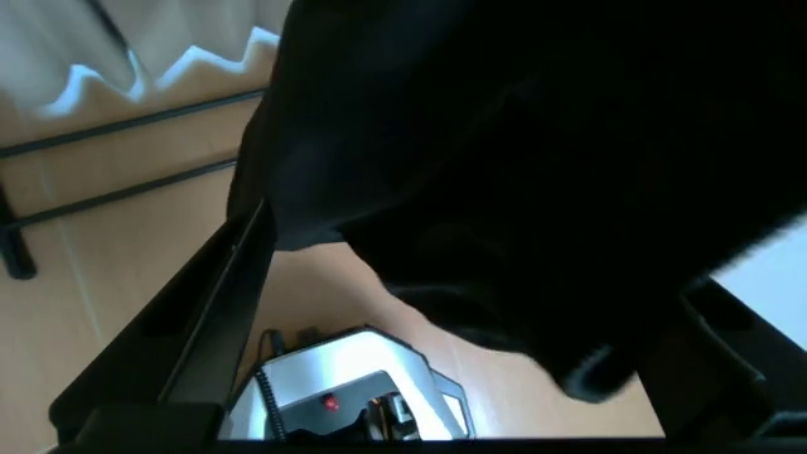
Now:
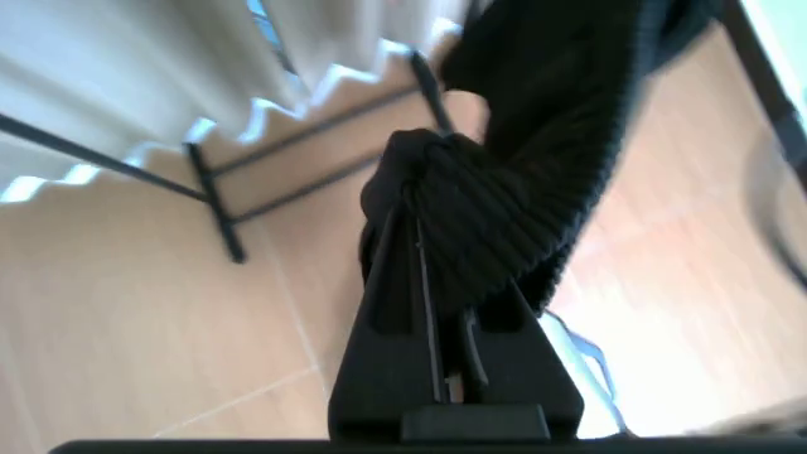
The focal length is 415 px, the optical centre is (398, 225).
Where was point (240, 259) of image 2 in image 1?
[28, 273]
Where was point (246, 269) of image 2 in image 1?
[34, 286]
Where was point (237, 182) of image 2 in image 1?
[33, 170]
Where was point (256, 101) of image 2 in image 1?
[76, 68]
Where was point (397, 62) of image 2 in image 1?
[268, 55]
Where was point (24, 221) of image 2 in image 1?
out of view
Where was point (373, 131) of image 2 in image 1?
[229, 130]
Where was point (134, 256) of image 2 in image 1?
out of view
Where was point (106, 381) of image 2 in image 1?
out of view
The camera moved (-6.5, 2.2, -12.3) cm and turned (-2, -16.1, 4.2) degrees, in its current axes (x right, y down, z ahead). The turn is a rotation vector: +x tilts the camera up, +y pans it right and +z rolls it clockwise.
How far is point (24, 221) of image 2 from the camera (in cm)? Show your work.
Match in image 1: out of view, so can't triangulate
Depth by eye ~ 127.5 cm
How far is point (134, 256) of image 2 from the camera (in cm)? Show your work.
Match in image 1: out of view, so can't triangulate
Depth by eye ~ 126.3 cm
